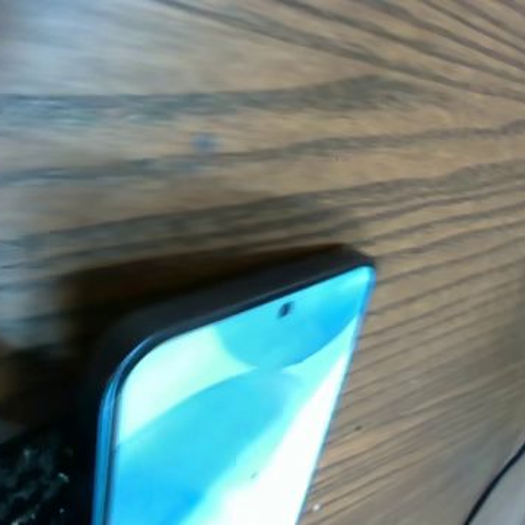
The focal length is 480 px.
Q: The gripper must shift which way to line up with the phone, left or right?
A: Left
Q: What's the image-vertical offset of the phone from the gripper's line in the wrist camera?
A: Up by 0.013 m
